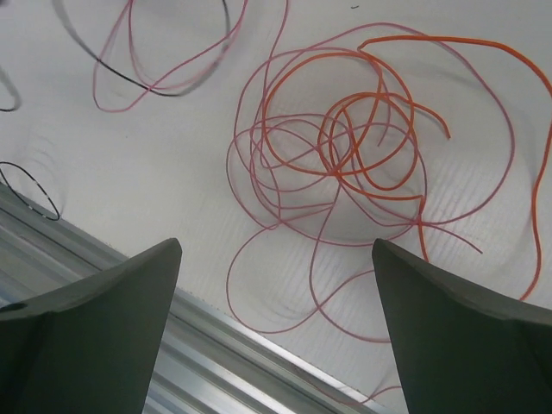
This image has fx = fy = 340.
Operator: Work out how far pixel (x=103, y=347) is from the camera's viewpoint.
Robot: approximately 3.4 inches
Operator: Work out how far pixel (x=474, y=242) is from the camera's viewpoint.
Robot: approximately 8.3 inches
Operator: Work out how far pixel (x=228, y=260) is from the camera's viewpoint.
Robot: approximately 10.0 inches
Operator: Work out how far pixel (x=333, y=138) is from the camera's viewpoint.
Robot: approximately 8.9 inches
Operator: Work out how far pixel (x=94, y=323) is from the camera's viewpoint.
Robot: approximately 3.2 inches
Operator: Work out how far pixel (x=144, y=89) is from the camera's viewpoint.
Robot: approximately 10.2 inches
